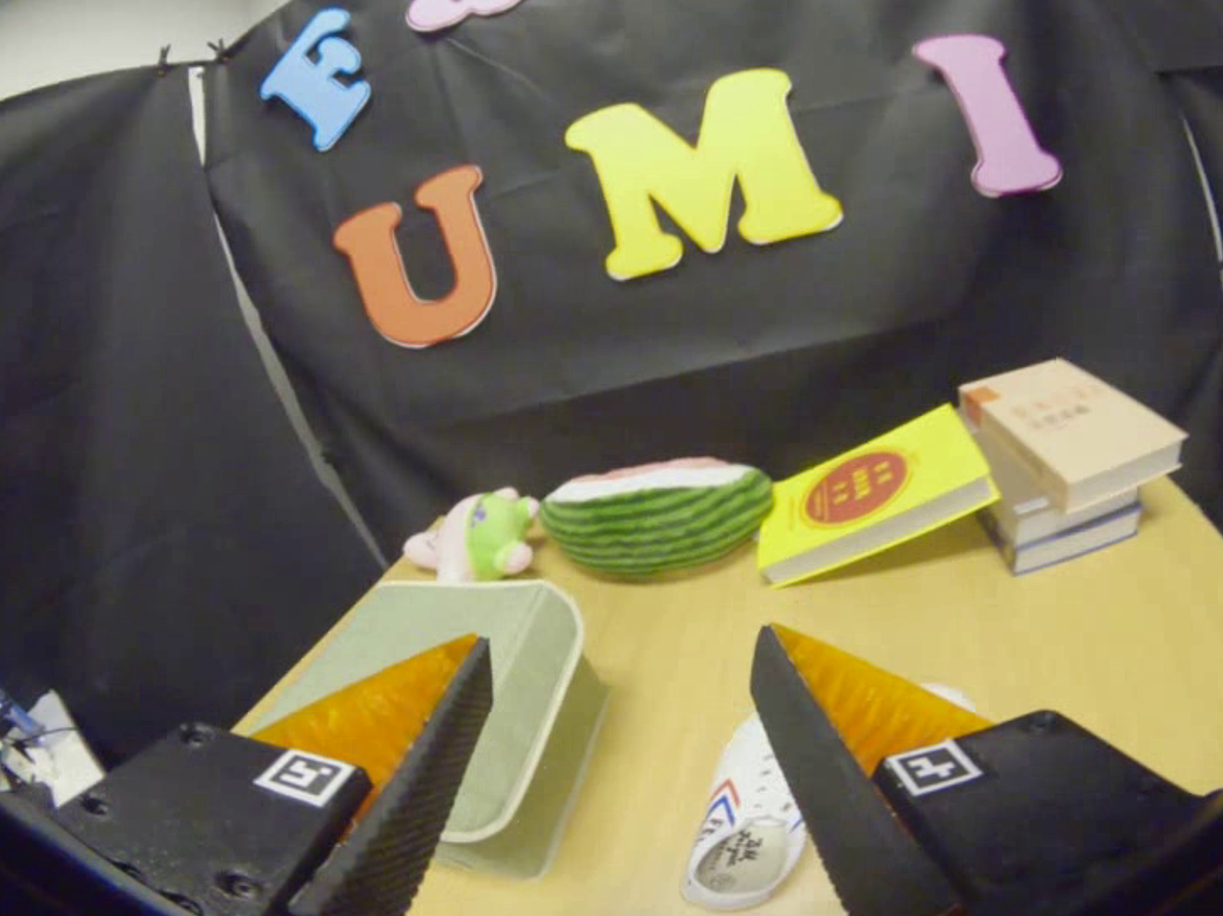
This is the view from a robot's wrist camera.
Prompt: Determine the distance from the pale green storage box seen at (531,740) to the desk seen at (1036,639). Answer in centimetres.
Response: 45.5 cm

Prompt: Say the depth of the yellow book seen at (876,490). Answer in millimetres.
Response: 546 mm

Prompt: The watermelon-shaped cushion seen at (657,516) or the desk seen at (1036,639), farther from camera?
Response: the watermelon-shaped cushion

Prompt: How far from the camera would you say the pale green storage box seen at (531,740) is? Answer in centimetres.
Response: 30.7 cm

